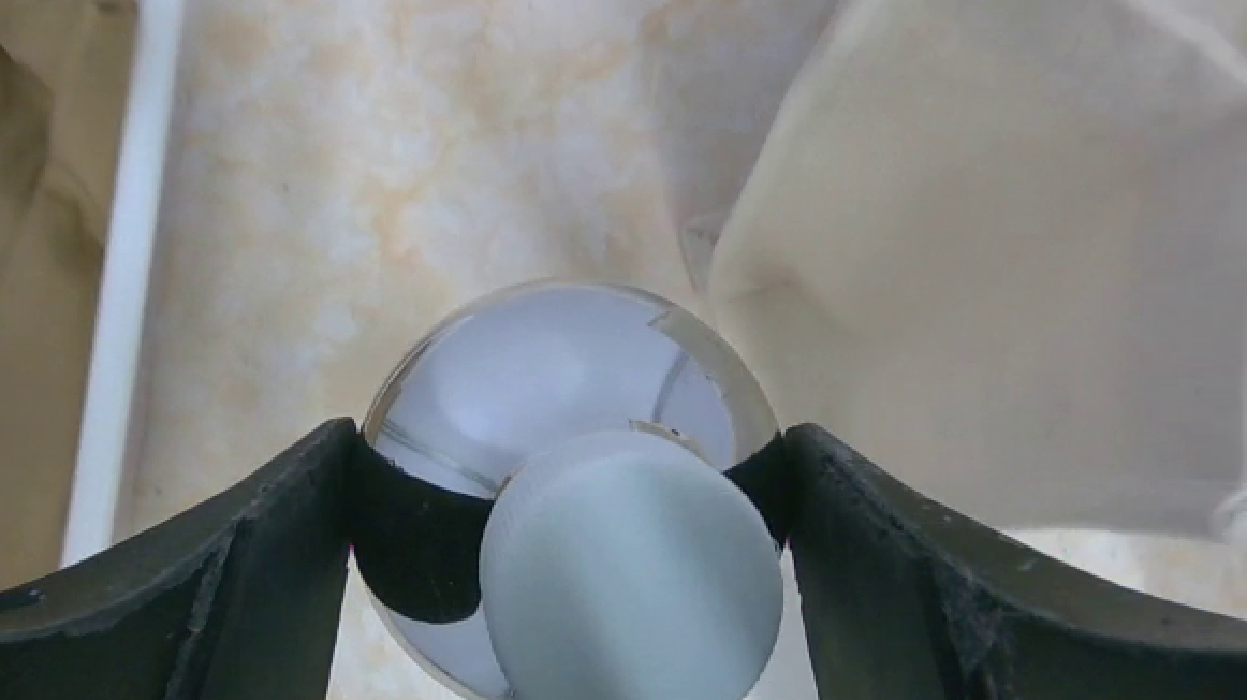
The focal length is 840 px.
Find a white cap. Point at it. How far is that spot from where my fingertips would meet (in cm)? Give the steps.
Where the fingertips would meet: at (576, 446), depth ~ 14.9 cm
White cap: at (629, 563), depth ~ 9.7 cm
Ahead = object depth - fingertip depth = 9.7 - 14.9 = -5.2 cm
Right of the fingertips ~ 0.6 cm
Down from the fingertips ~ 0.7 cm
Total distance = sqrt(ahead**2 + right**2 + down**2) = sqrt((-5.2)**2 + 0.6**2 + 0.7**2) = 5.3 cm
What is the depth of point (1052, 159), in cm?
16.0
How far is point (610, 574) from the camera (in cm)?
9.6
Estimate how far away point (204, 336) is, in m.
0.37
